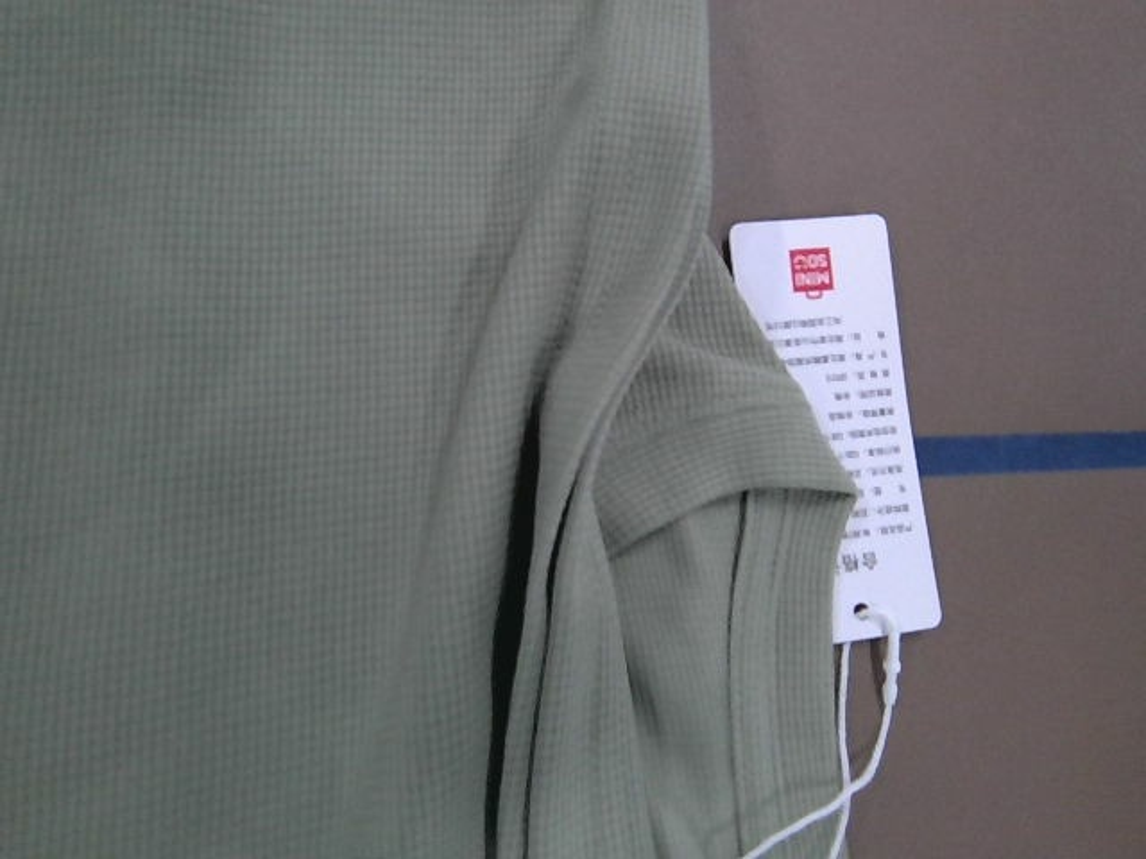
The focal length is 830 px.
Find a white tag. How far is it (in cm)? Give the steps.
Pixel: (813, 278)
Edge pixels: (806, 220), (864, 638)
Span in pixels = √((864 − 806)² + (638 − 220)²) = 422 px
True span ≈ 10.2 cm
Distance from the camera = focal length × true span / span in pixels = 830 × 10.2 / 422 = 20.1 cm
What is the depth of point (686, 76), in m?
0.196
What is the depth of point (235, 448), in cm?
16.3
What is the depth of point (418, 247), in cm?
18.0
